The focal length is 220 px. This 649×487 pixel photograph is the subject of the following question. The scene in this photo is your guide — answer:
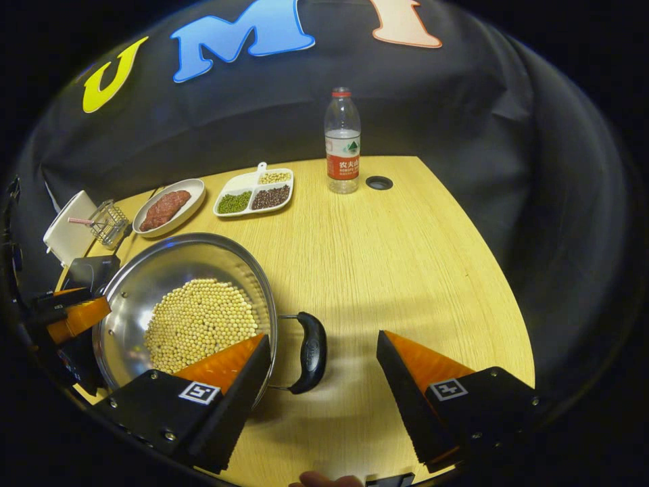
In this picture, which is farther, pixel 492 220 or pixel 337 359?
pixel 492 220

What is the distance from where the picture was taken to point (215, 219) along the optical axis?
39.2 centimetres

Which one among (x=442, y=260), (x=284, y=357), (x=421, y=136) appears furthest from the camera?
(x=421, y=136)

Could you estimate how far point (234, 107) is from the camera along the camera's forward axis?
1.239ft

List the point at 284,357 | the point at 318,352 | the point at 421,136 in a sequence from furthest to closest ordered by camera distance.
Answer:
the point at 421,136, the point at 284,357, the point at 318,352

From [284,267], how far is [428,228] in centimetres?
22.9

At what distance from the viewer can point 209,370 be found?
0.274ft

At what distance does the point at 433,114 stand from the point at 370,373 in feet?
1.947

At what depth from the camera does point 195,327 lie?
21.9 cm

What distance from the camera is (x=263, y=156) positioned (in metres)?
0.510

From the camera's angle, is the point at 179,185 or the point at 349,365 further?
the point at 179,185

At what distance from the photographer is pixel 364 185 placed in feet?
1.376

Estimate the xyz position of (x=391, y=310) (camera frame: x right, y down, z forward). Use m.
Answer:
(0.076, 0.085, 0.227)

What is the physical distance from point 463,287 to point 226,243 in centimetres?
30.3

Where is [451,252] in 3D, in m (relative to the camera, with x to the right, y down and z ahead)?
(0.184, 0.014, 0.274)

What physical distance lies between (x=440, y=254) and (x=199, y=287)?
13.49 inches

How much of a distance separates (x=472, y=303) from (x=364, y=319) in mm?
140

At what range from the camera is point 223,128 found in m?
0.425

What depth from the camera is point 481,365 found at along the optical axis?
0.154m

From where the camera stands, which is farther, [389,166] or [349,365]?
[389,166]

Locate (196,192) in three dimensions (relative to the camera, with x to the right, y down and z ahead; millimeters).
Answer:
(-332, -153, 479)

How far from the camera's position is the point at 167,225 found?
0.352 meters

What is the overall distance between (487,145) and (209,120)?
72.2 cm
